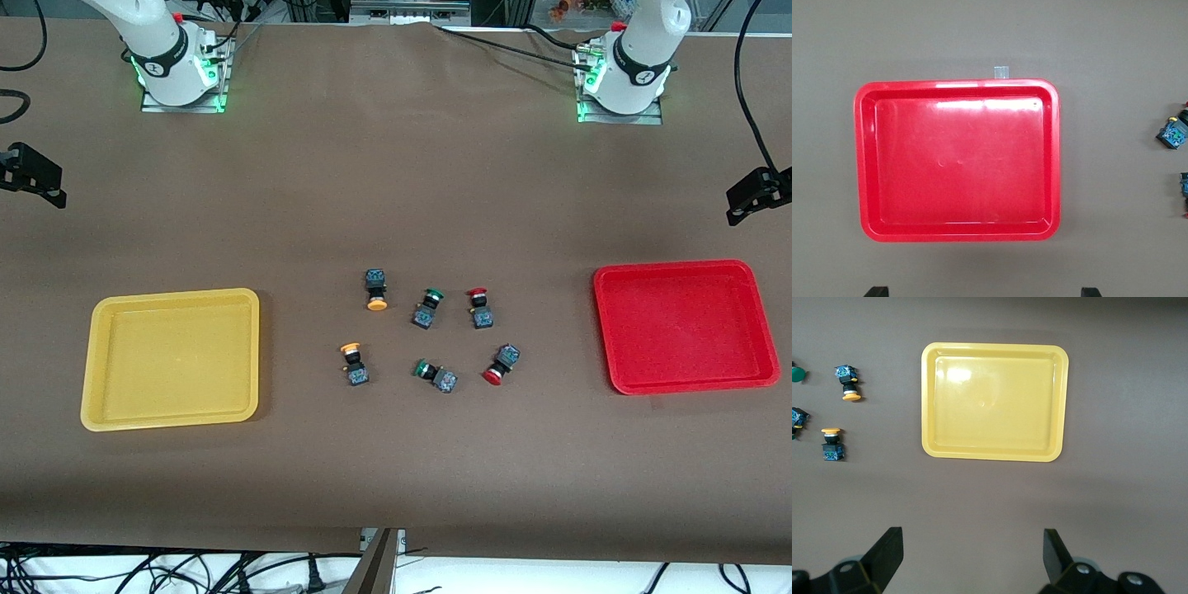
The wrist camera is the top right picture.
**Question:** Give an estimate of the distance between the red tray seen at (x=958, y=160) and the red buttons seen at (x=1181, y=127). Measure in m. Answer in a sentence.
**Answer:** The red buttons seen at (x=1181, y=127) lie at a distance from the red tray seen at (x=958, y=160) of about 0.37 m.

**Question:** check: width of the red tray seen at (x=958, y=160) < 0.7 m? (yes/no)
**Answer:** Yes.

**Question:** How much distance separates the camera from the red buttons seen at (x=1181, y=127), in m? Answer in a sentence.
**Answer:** Along the camera's viewing axis, the red buttons seen at (x=1181, y=127) are 0.52 m out.

